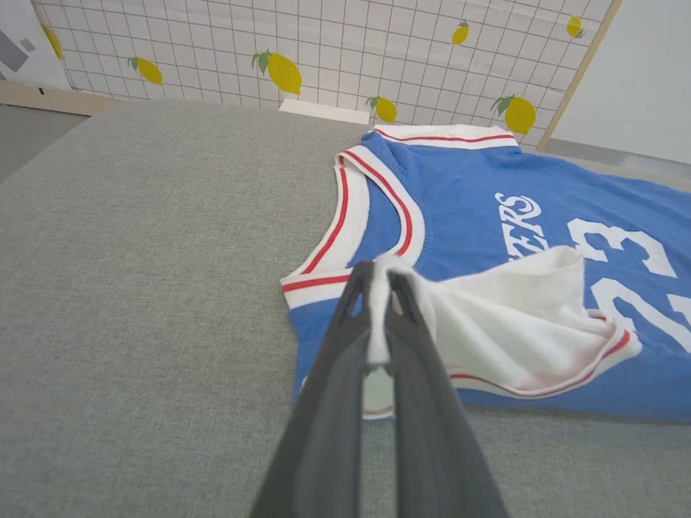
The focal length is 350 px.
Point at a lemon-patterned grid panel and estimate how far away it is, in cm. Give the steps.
Pixel: (335, 49)
Edges: (65, 74), (574, 74)
Size in the image = 574 - 65 = 509 px
True size ≈ 129.1 cm
Depth = focal length * true size / size in the image = 350 * 129.1 / 509 = 88.8 cm
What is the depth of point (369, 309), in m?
0.082
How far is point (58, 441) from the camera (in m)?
0.156
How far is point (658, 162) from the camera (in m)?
1.143
